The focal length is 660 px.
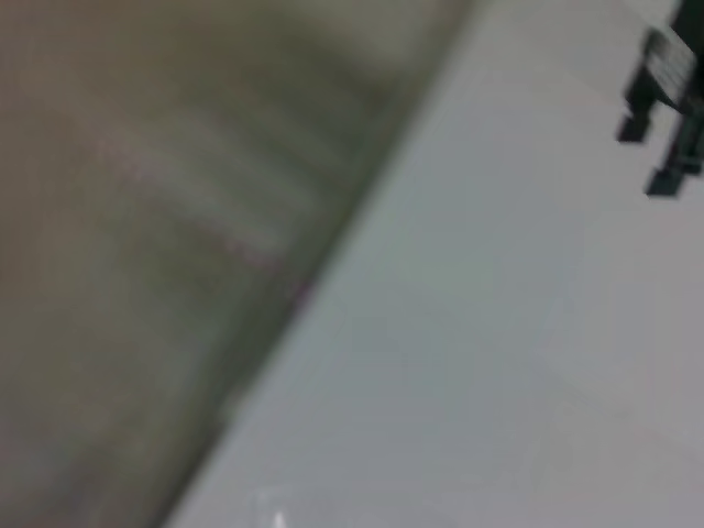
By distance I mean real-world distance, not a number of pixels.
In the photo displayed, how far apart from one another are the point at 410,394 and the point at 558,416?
9.7 cm

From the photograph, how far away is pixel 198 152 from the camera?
42.6cm

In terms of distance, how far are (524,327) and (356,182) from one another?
0.146 meters

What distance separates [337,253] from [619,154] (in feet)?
0.670

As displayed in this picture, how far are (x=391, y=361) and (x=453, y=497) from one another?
0.304 feet

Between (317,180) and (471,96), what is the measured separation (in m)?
0.120

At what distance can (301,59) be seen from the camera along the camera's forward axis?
439mm

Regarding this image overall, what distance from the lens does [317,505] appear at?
0.412 metres

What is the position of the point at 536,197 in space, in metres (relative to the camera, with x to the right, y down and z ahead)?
(0.119, -0.046, 0.450)

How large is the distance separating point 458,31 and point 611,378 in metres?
0.253

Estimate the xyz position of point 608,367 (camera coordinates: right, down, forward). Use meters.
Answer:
(0.163, 0.067, 0.440)

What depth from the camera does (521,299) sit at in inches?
17.36

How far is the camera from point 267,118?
43.3 centimetres

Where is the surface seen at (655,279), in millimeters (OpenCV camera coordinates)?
(198, 10, 450)

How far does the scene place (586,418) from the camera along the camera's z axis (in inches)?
17.10

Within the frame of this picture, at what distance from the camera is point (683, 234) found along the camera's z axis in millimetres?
456

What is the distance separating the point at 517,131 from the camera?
0.453 meters

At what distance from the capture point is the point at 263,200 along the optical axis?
42.9 centimetres
